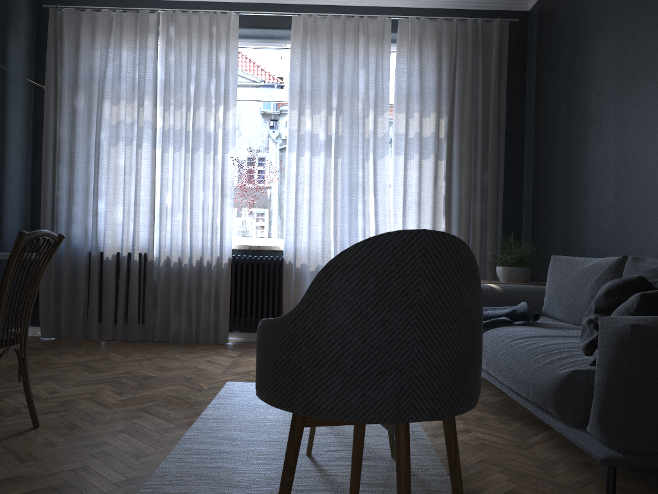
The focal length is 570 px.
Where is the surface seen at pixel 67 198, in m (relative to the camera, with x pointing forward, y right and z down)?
(4.76, -2.19, -0.48)

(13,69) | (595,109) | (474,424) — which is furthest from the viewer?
(13,69)

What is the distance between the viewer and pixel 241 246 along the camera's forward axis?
490 centimetres

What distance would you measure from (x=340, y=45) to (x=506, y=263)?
2264 mm

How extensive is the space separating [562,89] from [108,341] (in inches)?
160

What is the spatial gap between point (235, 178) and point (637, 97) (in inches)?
128

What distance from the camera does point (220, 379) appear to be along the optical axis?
3.41 m

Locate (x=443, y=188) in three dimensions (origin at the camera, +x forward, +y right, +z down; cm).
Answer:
(474, 95, -57)

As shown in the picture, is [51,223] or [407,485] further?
[51,223]

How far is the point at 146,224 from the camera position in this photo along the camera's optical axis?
4801 millimetres

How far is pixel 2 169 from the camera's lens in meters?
4.53

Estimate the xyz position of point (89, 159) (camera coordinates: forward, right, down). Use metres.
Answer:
(4.80, -2.02, -0.81)

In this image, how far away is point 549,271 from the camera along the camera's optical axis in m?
3.41

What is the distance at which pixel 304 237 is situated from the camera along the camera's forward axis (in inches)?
188

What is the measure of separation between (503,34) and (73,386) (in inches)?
165

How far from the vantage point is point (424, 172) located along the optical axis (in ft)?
15.6

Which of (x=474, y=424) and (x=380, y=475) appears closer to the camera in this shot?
(x=380, y=475)

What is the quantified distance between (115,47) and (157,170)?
1090mm

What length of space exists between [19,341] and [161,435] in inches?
26.4

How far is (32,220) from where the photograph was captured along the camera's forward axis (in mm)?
4948

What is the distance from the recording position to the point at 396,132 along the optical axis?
15.7ft

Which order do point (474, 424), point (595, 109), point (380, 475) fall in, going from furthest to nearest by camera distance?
point (595, 109)
point (474, 424)
point (380, 475)

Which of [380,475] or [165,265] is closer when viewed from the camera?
[380,475]
